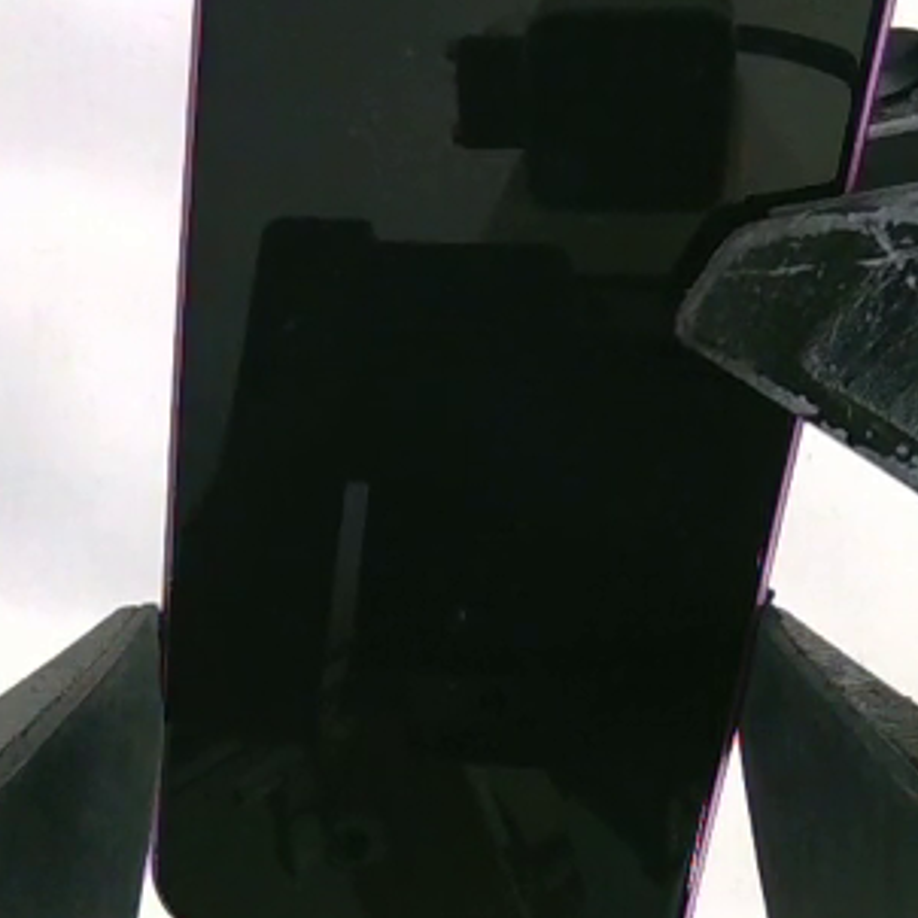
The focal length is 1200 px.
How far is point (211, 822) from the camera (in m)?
0.147
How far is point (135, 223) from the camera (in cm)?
31.8
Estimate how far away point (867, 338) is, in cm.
10.9
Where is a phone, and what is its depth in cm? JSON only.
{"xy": [542, 4], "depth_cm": 11.6}
